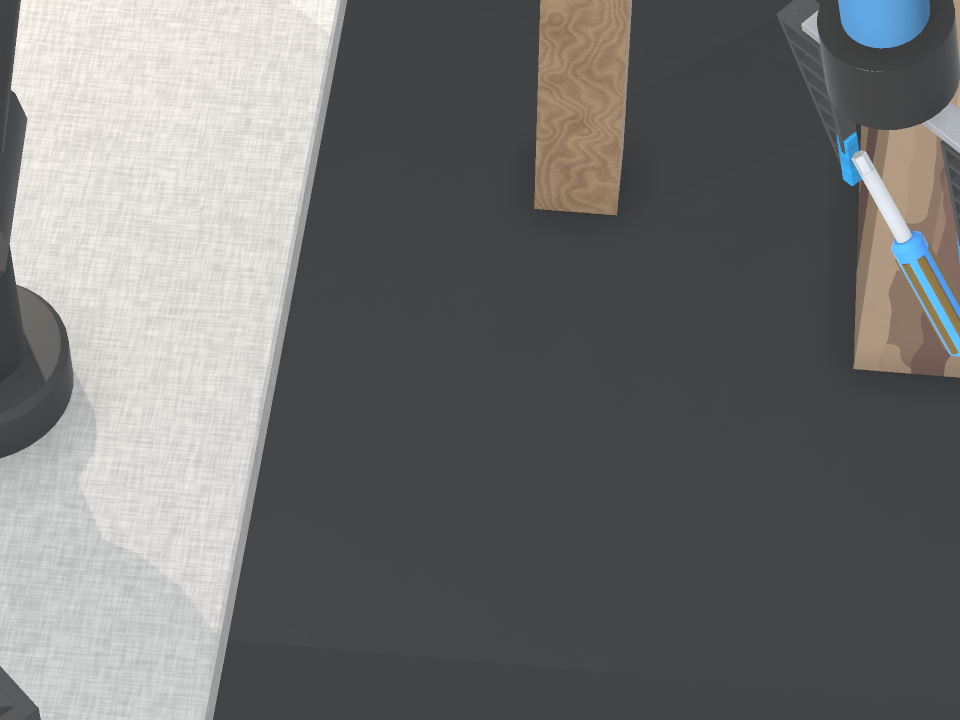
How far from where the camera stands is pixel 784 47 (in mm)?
3093

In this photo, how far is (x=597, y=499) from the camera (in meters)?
2.73

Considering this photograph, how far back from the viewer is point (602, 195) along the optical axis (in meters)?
2.92

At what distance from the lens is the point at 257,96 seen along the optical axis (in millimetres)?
1854

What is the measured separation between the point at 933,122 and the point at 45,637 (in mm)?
519

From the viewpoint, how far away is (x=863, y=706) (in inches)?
101.91

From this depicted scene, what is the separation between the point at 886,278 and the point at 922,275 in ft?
3.65

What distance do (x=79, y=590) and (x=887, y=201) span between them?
1.514 ft

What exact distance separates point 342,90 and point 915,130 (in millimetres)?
682

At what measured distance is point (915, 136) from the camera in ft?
8.49

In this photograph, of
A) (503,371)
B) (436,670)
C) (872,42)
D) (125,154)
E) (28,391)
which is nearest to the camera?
(872,42)

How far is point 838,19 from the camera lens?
145.9 cm

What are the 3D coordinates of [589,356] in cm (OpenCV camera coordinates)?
(9.9, -0.3, 283.2)

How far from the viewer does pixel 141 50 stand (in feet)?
6.16

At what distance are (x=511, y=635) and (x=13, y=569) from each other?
1047mm

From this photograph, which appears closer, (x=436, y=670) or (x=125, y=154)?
(x=125, y=154)

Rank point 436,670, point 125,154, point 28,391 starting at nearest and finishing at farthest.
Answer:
point 28,391 → point 125,154 → point 436,670

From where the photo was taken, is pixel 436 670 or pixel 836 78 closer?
pixel 836 78

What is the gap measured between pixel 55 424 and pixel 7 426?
38mm

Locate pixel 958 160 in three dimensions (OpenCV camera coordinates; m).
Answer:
(0.227, -0.095, 1.486)

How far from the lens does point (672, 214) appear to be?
9.667 ft

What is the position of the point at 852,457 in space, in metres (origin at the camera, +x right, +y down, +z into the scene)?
(0.328, 0.086, 2.759)
